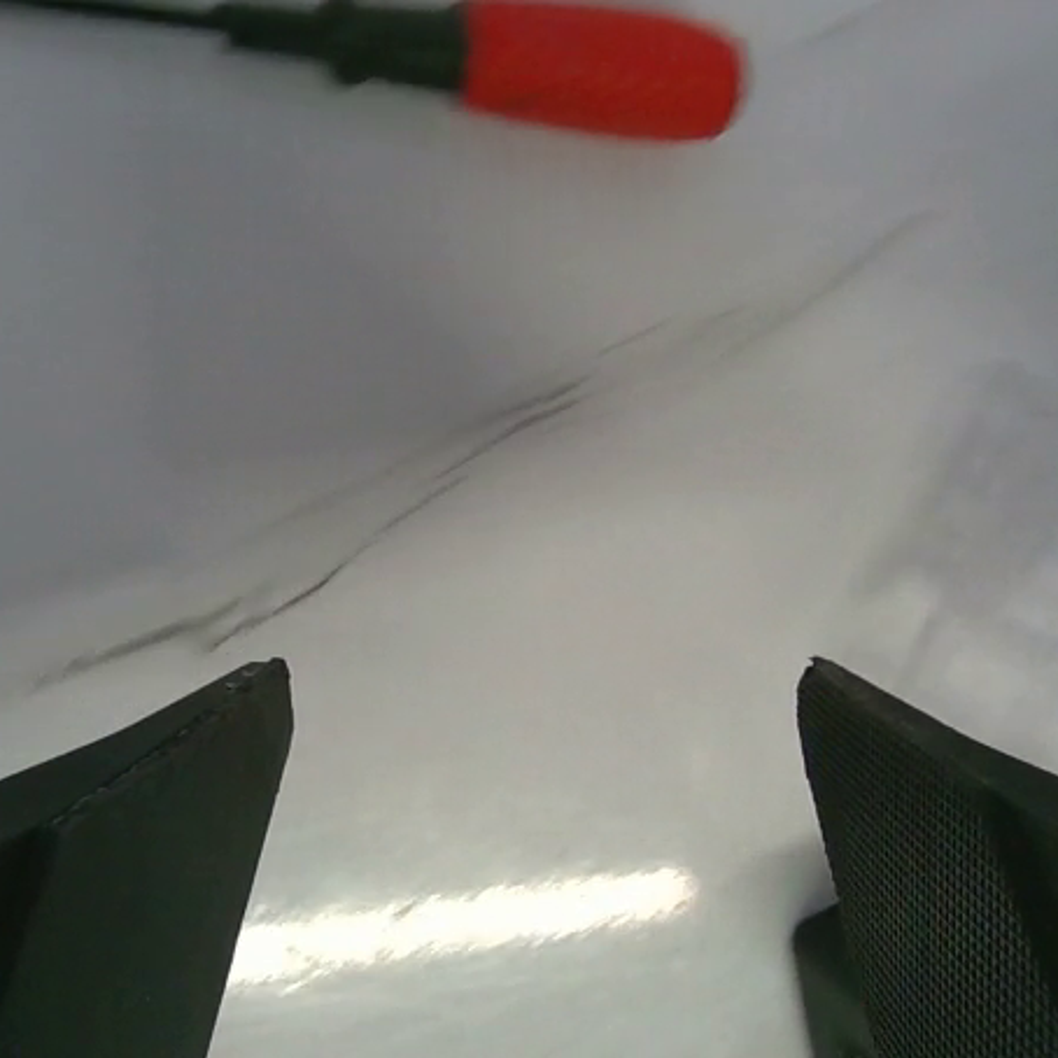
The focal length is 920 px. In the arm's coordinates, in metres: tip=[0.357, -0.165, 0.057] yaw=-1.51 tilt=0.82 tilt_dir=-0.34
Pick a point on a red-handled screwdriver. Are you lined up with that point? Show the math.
Red-handled screwdriver: at (644, 75)
Spot straight below the gripper: (427, 622)
Offset right in the image ≈ 0.038 m
Offset up in the image ≈ 0.106 m
Image right, in the arm's axes = (cos(yaw), sin(yaw)) = (cos(-1.51), sin(-1.51)) = (0.061, -0.998)
Image up, in the arm's axes = (-sin(yaw), cos(yaw)) = (0.998, 0.061)
Move = offset right * image right + offset up * image up = 0.038 * (0.061, -0.998) + 0.106 * (0.998, 0.061) = (0.108, -0.031) m
New position = tip + move = (0.357, -0.165) + (0.108, -0.031) = (0.465, -0.196) m
Distance to move = sqrt(0.108^2 + (-0.031)^2) = 0.112 m
Lined up (within 0.02 m)? 0.112 >= 0.02, so no
